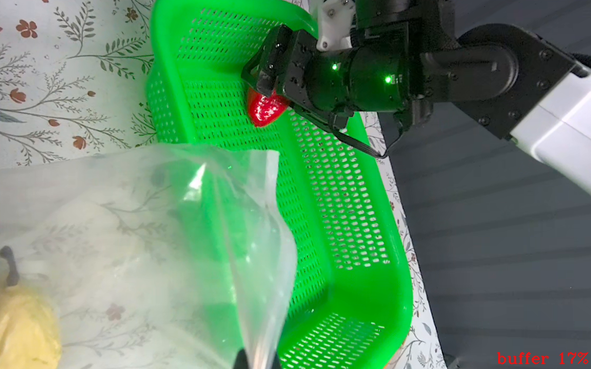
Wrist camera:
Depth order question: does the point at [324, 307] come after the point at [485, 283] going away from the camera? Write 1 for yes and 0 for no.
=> 0
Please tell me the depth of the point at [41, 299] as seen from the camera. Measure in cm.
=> 18.5 cm
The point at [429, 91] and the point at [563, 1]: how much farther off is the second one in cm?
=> 32.3 cm
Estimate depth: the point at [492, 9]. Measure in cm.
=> 65.7 cm
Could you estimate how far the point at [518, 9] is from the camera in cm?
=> 63.2 cm
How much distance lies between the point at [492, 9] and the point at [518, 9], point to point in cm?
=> 4.0 cm
